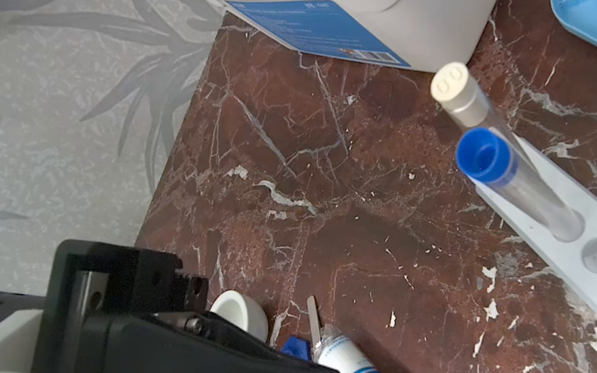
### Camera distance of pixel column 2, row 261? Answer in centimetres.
73.6 cm

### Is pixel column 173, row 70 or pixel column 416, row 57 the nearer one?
Pixel column 416, row 57

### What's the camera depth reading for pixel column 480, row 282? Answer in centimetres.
28.4 cm

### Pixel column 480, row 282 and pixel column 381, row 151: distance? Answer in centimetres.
15.3 cm

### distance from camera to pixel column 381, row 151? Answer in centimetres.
39.4 cm

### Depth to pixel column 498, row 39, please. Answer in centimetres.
33.3 cm

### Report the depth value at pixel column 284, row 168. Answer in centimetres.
50.0 cm

